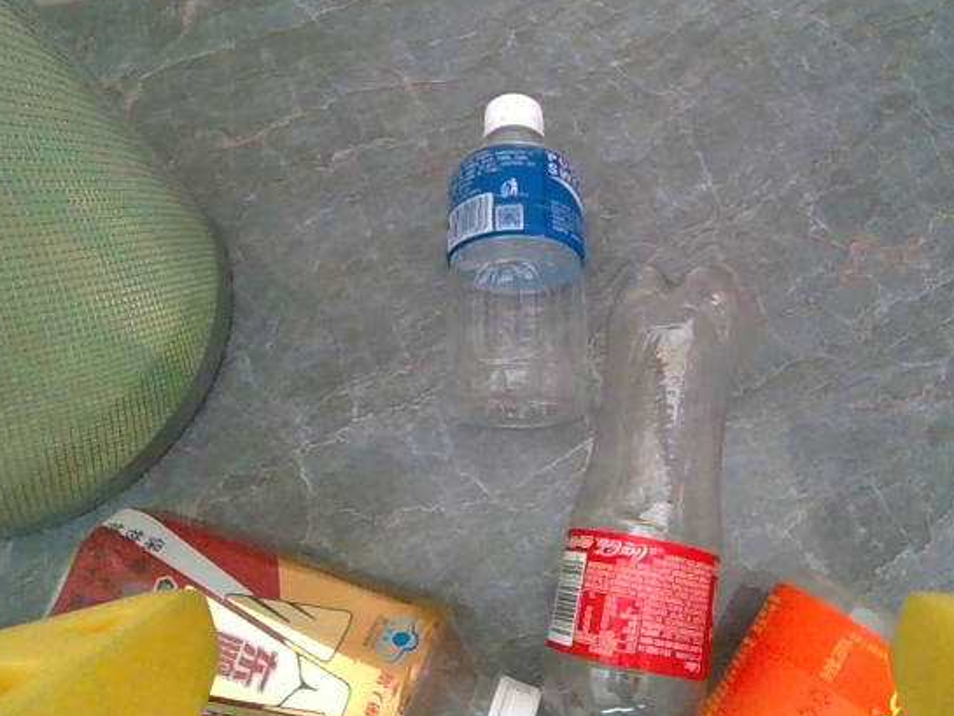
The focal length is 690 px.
- As the image shows it, is the orange bottle @ [790, 706] left or right of the blue-label bottle @ [515, 286]?
- Right.
- From the camera's view, to reach the orange bottle @ [790, 706], which way must the red-label bottle @ [641, 531] travel horizontally?
- Right.
- The blue-label bottle @ [515, 286] stays where it is. Does the orange bottle @ [790, 706] need to move up or down in the image to get there?
- Up.
